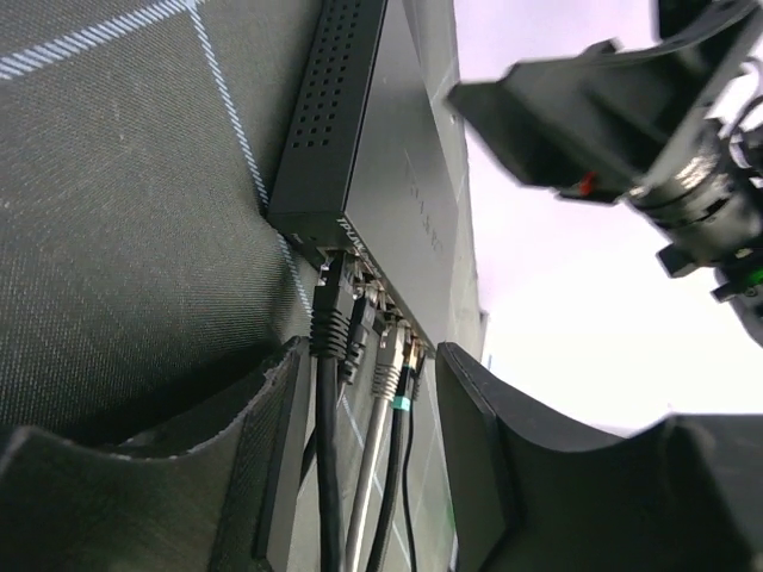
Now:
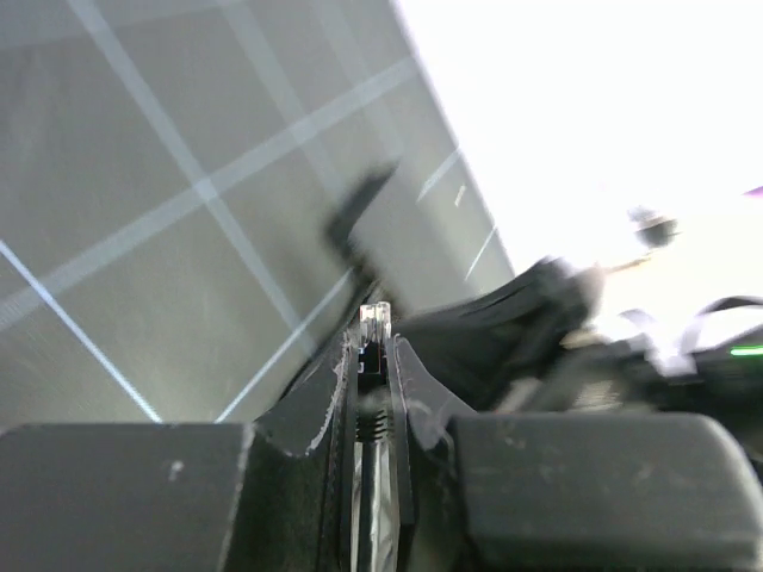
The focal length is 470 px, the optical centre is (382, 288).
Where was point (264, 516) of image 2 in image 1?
on the gripper
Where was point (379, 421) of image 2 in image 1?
moved
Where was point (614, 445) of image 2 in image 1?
on the gripper
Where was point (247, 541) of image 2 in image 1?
on the gripper
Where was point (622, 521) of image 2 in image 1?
on the gripper
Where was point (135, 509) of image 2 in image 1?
on the gripper
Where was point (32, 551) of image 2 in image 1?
on the gripper
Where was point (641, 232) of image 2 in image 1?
out of view
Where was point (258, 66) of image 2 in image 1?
out of view
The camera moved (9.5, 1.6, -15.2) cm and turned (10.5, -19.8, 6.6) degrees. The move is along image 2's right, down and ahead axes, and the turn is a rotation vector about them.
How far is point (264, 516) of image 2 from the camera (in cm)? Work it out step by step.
In image 1: it moves with the camera, so can't triangulate
Depth by eye: about 4.4 cm
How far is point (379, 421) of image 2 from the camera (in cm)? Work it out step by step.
In image 1: it moved, so can't triangulate
Depth by eye: about 12.0 cm
